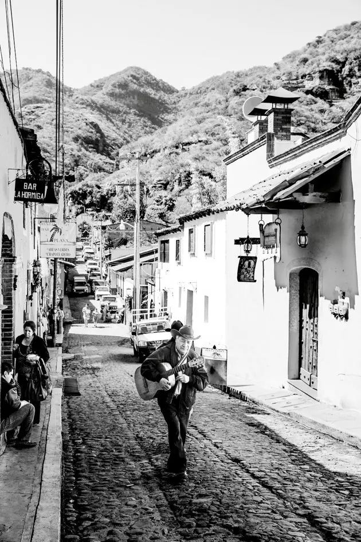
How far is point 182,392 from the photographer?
6.30 m

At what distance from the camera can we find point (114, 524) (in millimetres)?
4930

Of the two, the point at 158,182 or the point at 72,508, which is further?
the point at 158,182

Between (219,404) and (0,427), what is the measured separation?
5.69m

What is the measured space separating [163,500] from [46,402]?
533cm

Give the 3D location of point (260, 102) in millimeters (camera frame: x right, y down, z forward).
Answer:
(2508, -5286, 16969)

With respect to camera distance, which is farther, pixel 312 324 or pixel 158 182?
pixel 158 182

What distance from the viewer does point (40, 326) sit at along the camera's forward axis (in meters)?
19.7

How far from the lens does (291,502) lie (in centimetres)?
546

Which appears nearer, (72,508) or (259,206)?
(72,508)

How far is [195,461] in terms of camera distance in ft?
22.2

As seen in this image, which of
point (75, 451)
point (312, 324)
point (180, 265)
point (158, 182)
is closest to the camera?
point (75, 451)

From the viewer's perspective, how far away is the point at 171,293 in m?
29.1

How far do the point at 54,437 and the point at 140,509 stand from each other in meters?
2.67

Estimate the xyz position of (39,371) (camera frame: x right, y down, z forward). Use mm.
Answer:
(-2095, 1494, 8055)

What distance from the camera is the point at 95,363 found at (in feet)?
65.5

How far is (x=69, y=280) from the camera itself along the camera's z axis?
206ft

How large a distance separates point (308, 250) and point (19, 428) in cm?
712

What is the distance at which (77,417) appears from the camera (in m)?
9.77

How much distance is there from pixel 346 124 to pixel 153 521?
7.85 metres

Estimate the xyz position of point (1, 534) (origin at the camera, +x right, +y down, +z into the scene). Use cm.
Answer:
(-145, 213, 438)

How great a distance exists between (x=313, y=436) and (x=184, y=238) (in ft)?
59.0

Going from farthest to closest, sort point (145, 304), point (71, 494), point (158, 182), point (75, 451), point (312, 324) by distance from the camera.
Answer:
point (158, 182)
point (145, 304)
point (312, 324)
point (75, 451)
point (71, 494)
